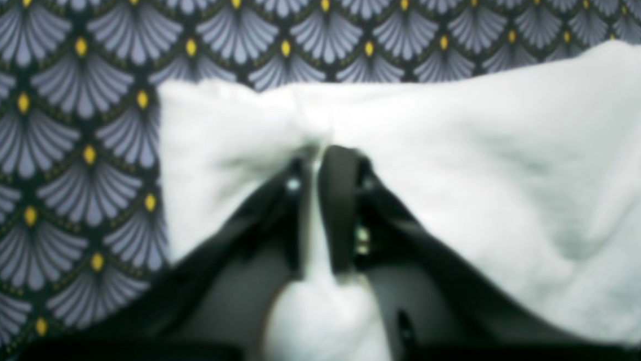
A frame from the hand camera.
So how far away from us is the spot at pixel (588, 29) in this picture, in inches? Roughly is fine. 6 in or so.
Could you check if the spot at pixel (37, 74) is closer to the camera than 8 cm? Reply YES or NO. NO
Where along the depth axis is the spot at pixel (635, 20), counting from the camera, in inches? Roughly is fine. It's about 7 in away.
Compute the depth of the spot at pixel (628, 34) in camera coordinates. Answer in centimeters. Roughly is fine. Its depth is about 17 cm.
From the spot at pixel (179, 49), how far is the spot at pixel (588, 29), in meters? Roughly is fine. Approximately 0.21 m.
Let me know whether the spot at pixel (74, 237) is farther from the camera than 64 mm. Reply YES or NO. YES
